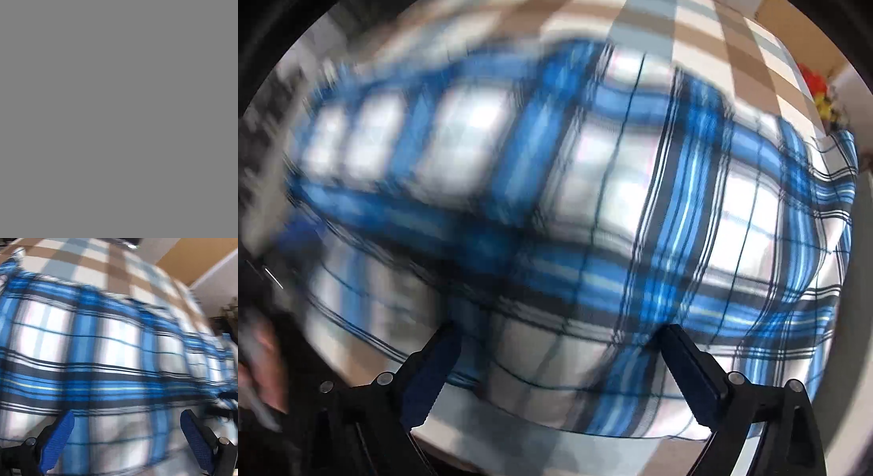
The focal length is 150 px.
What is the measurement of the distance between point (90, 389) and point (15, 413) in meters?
0.073

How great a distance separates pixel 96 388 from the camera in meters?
0.134

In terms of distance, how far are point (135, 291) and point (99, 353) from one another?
189mm

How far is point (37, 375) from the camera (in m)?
0.113

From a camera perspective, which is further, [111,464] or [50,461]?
[111,464]

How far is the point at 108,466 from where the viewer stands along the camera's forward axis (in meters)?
0.107

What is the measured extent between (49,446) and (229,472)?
9.4 cm

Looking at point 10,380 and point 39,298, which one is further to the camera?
point 39,298

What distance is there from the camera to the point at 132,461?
119 millimetres

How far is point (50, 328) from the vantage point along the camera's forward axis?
5.40 inches

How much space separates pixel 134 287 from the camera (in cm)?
28.3

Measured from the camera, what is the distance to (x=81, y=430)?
11.2cm

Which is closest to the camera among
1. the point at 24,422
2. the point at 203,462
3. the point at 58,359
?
the point at 203,462

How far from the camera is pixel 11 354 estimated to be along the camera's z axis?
10.6cm

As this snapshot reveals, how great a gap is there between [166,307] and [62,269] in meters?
0.232

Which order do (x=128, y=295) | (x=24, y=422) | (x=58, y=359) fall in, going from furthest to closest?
(x=128, y=295), (x=58, y=359), (x=24, y=422)

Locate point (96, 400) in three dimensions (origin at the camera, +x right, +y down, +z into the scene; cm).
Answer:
(-2.1, 4.0, 13.0)

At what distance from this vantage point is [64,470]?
87 millimetres

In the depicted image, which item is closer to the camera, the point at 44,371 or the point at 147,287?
the point at 44,371

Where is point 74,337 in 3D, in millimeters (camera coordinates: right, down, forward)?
(-46, -21, 146)

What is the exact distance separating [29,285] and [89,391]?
148 millimetres

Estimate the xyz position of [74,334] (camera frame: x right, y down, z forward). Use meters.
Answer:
(-0.047, -0.023, 0.147)

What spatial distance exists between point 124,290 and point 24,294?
181 millimetres
